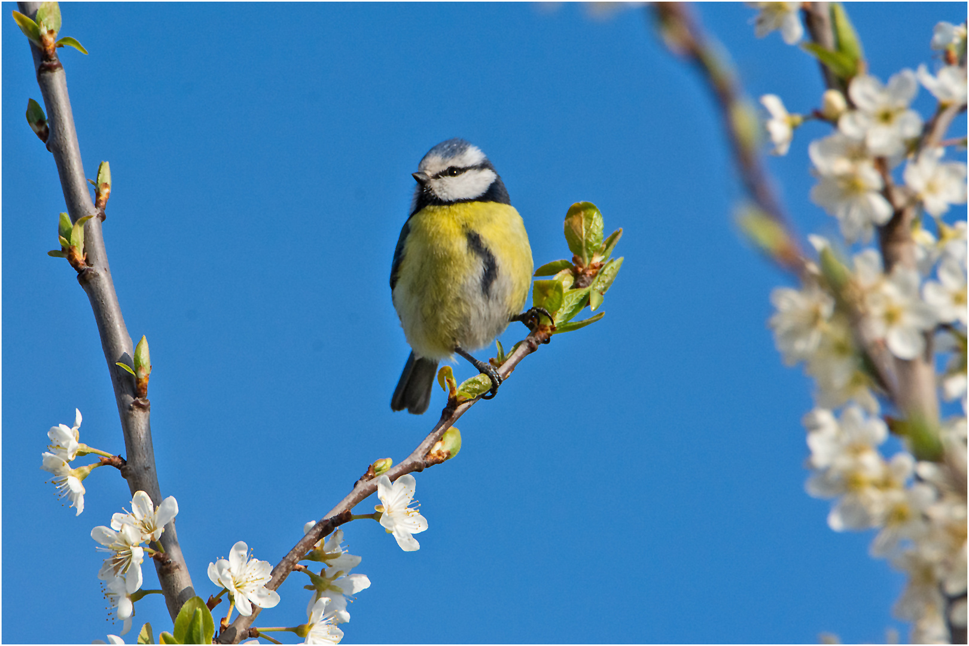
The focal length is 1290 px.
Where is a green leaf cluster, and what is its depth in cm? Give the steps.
Location: (578, 271)
Opposite edges: (485, 380), (598, 209)
Span in pixels = sqrt((598 - 485)**2 + (380 - 209)**2) = 205 px
Real span ~ 7.5 cm
Depth = focal length * real span / span in pixels = 1290 * 7.5 / 205 = 47.2 cm
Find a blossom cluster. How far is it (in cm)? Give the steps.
Location: (130, 550)
Opposite edges: (121, 633), (148, 494)
Span in pixels = sqrt((148 - 121)**2 + (633 - 494)**2) = 142 px
Real span ~ 4.4 cm
Depth = focal length * real span / span in pixels = 1290 * 4.4 / 142 = 40.0 cm
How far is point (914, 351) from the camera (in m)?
0.300
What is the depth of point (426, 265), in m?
0.663
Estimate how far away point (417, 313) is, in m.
0.674
